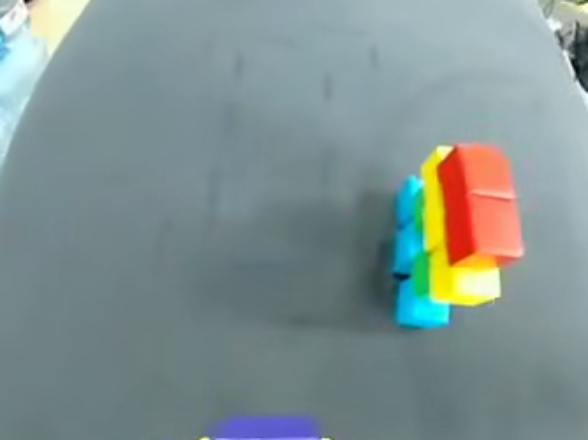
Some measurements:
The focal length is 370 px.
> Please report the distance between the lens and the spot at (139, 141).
roughly 11.6 in
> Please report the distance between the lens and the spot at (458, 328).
roughly 10.5 in
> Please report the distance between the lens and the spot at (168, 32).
roughly 13.7 in
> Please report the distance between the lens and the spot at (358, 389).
roughly 9.5 in
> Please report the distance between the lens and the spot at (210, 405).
roughly 8.9 in
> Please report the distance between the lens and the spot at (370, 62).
roughly 14.0 in
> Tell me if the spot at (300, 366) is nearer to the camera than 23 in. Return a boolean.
true
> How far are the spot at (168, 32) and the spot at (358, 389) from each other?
roughly 15.2 in
